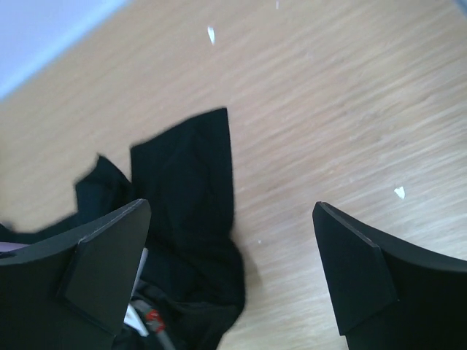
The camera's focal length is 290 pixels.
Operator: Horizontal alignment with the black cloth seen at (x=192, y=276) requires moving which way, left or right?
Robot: My answer: left.
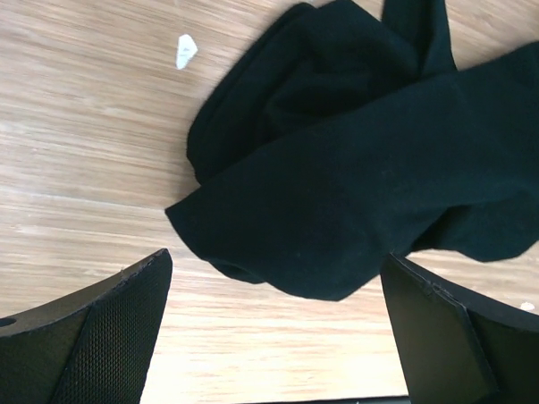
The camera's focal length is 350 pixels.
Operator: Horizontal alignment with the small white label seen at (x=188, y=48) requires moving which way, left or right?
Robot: My answer: left.
